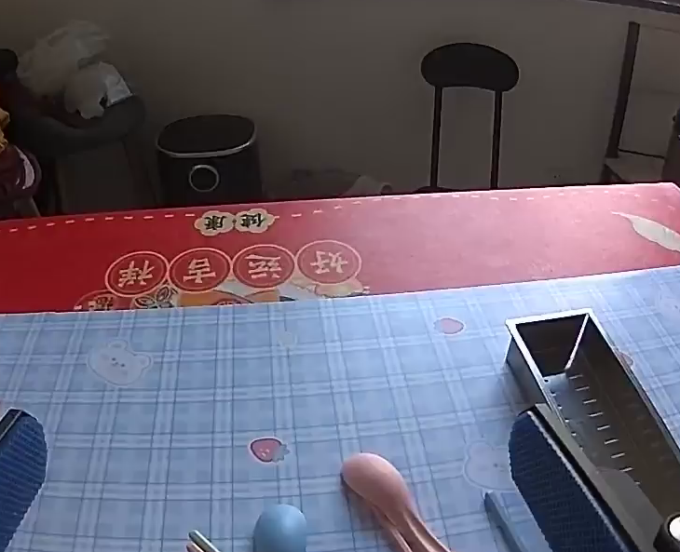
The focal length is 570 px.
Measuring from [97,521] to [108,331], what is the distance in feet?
0.716

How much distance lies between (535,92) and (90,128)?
1145 millimetres

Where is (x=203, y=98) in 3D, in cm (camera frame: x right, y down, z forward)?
(-33.2, -43.9, 133.7)

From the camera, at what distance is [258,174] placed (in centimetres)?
133.1

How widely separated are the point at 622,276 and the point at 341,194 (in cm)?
93.5

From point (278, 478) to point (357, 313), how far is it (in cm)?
20.8

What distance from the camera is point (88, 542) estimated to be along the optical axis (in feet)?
1.176

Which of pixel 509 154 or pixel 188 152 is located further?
pixel 509 154

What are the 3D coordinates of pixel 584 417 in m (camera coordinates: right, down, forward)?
(0.219, 0.126, 0.467)

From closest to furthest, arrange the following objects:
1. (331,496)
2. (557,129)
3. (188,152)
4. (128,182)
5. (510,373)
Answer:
(331,496), (510,373), (188,152), (128,182), (557,129)

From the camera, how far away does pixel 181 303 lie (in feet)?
1.912

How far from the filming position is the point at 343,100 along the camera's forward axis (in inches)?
55.05

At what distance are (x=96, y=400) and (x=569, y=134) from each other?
1.505 m

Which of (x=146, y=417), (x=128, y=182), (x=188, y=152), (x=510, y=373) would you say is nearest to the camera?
(x=146, y=417)

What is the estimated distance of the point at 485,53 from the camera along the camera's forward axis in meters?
1.293

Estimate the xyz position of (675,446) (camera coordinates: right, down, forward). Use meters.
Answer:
(0.273, 0.138, 0.390)

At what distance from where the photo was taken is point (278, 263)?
645mm

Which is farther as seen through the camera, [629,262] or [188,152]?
[188,152]

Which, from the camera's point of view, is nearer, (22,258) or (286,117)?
(22,258)

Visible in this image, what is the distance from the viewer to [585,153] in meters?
1.606

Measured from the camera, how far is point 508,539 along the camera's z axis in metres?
0.377

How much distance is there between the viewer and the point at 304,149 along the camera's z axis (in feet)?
4.774

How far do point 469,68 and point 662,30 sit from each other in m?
0.687
